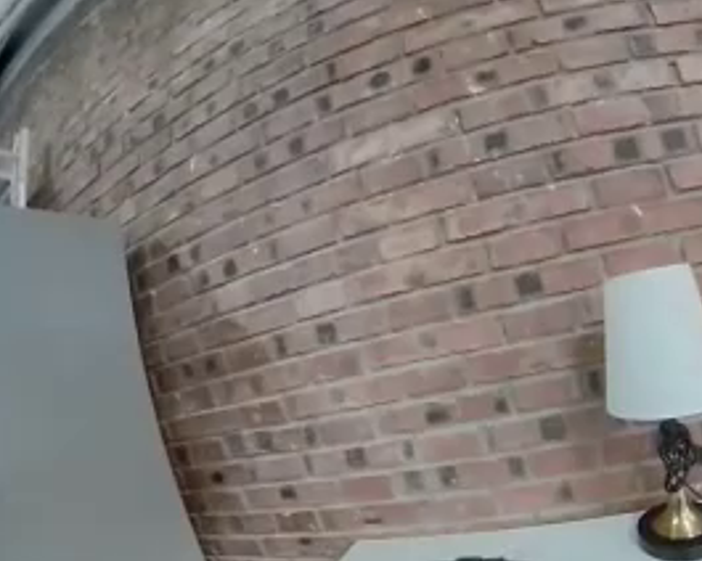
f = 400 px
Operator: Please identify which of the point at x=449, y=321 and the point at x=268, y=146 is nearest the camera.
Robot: point at x=449, y=321
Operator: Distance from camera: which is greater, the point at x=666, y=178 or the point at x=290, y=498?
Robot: point at x=290, y=498
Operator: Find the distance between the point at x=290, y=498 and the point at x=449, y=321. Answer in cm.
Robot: 49.7
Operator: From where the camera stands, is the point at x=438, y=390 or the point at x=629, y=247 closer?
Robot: point at x=629, y=247
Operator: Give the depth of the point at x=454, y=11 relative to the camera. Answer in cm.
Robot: 66.9
